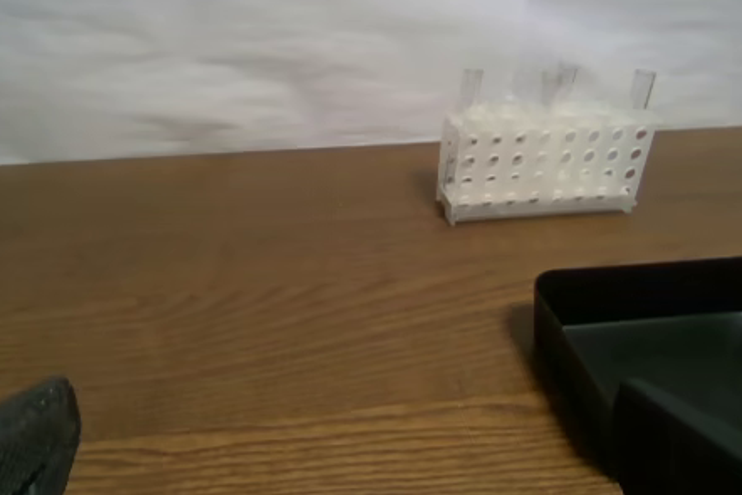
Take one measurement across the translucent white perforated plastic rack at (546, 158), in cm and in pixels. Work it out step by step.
True size ≈ 18.2 cm
Edges: (442, 146), (649, 148)
Size in pixels = √((649 − 442)² + (148 − 146)²) = 207 px
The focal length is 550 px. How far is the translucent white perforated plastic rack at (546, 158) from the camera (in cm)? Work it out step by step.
Depth = focal length × true size / size in pixels = 550 × 18.2 / 207 = 48.4 cm
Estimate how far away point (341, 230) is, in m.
0.480
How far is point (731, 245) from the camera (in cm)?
45.8
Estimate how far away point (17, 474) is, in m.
0.081
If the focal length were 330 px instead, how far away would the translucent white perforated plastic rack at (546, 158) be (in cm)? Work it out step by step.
Depth = focal length × true size / size in pixels = 330 × 18.2 / 207 = 29.0 cm
